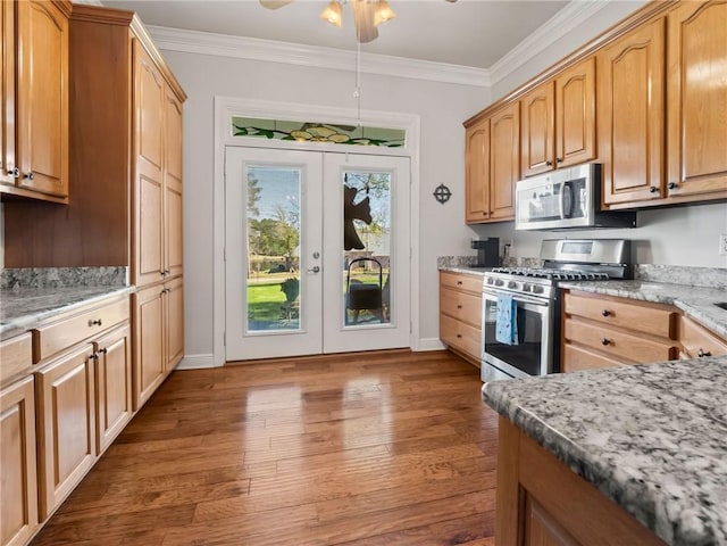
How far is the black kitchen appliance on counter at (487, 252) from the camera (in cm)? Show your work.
Opposite edges: (488, 237), (488, 267)
True size ≈ 30.2 cm
Apparent size = 267 - 237 = 30 px
Focal length ≈ 390 px
Depth = focal length * true size / apparent size = 390 * 30.2 / 30 = 392.6 cm
